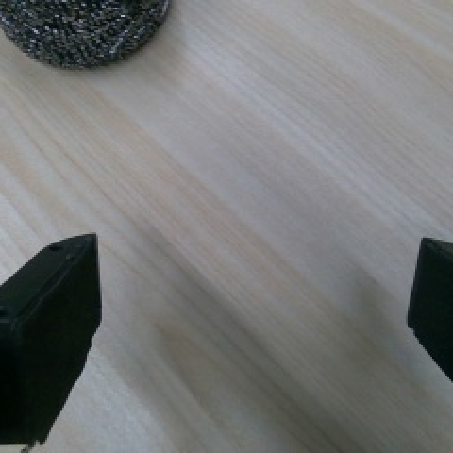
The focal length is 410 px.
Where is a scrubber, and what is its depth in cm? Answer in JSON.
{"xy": [78, 29], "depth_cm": 11.9}
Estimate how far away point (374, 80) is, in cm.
12.9
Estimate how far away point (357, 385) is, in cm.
11.1
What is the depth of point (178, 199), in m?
0.127
